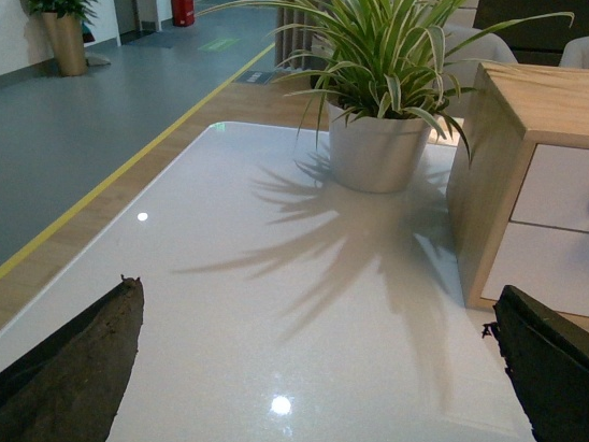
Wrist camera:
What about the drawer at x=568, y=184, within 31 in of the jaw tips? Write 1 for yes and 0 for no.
1
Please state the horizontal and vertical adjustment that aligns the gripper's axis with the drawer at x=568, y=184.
right by 9.7 in / down by 3.9 in
